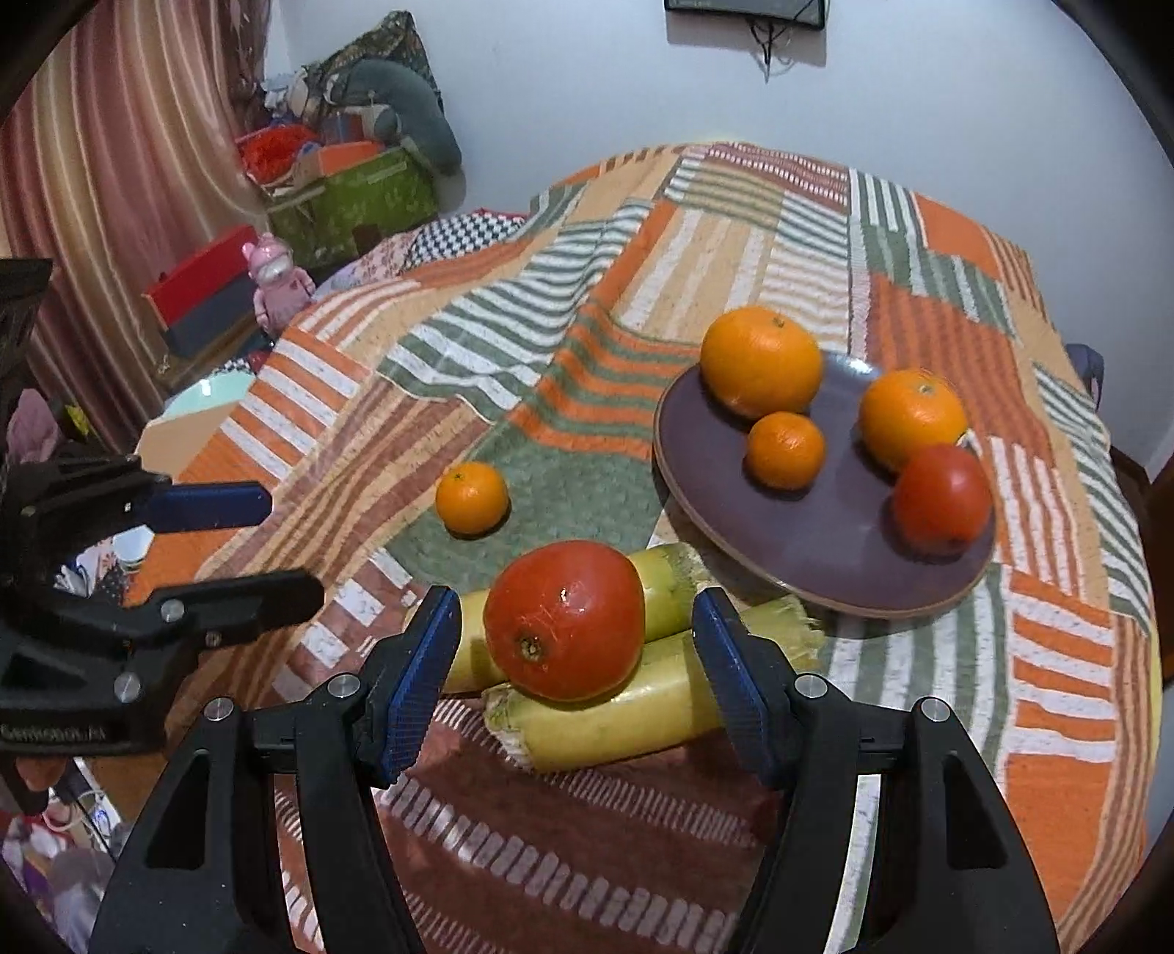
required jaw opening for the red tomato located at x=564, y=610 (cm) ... 4
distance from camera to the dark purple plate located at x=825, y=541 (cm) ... 18
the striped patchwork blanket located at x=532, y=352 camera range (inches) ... 12
